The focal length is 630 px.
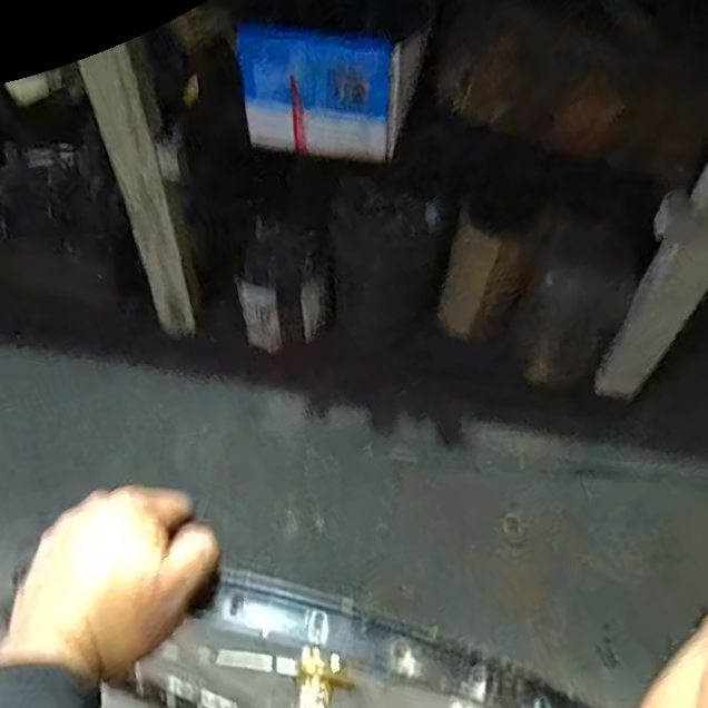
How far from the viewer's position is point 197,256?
97.0 centimetres

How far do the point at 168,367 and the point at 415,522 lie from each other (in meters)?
0.496

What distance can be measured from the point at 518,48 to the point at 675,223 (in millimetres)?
288

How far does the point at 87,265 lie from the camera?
1072 millimetres

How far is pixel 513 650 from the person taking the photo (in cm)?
87.9

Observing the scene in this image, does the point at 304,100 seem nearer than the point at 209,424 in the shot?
Yes

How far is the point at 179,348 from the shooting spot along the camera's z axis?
1099mm

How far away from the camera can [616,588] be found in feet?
2.938

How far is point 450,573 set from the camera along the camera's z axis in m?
0.950

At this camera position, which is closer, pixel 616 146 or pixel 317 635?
pixel 317 635

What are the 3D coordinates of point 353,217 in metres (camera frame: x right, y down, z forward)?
(-0.001, -0.205, 0.951)

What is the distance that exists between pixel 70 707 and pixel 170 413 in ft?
2.540

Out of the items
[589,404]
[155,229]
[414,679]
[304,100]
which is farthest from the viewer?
[589,404]

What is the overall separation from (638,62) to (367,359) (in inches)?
22.23

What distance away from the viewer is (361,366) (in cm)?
105.5

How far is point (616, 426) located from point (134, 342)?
0.816 meters

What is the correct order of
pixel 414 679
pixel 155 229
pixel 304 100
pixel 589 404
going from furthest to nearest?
pixel 589 404 → pixel 155 229 → pixel 304 100 → pixel 414 679

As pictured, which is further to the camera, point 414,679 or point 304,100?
point 304,100

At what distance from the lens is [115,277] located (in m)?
1.080

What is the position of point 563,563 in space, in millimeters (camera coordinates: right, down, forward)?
(311, 311, 939)

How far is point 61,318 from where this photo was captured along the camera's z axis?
1095 mm

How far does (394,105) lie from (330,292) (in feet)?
1.118

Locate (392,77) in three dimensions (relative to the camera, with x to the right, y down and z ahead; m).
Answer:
(0.042, -0.303, 0.692)
